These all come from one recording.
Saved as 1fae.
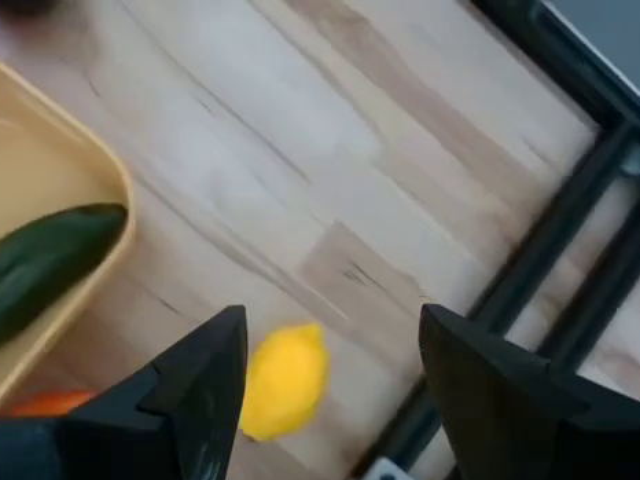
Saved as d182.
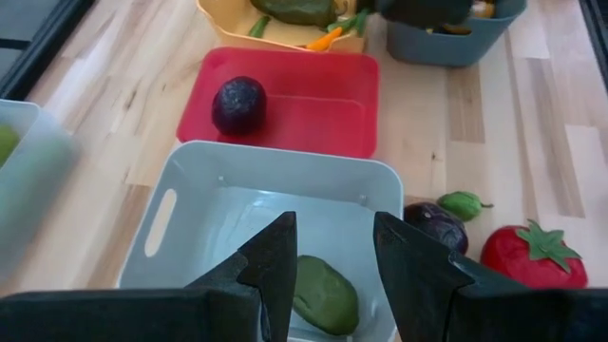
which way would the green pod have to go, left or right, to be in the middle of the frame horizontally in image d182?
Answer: left
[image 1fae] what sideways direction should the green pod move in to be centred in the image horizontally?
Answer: right
